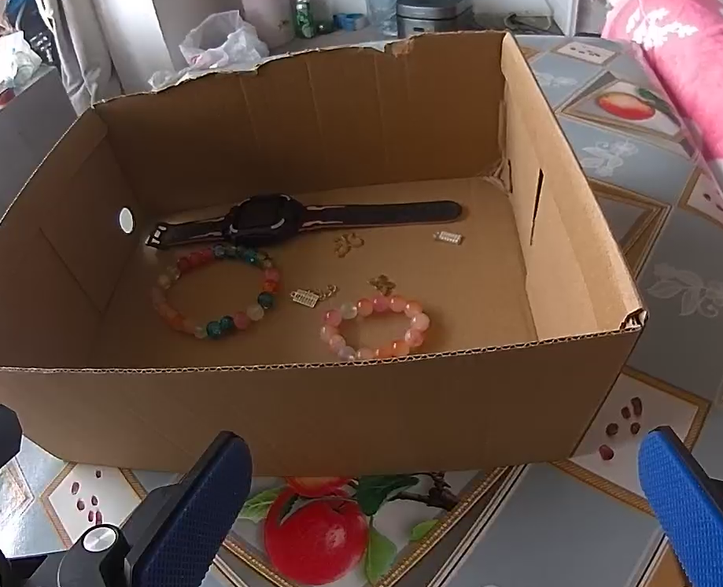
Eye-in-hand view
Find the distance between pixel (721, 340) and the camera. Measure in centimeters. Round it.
21 cm

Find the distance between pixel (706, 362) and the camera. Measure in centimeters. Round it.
20 cm

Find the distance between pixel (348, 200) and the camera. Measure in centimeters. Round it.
34 cm

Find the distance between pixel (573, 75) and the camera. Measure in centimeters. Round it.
42 cm

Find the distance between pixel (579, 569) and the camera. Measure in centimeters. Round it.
17 cm

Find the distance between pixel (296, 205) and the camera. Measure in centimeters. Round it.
33 cm

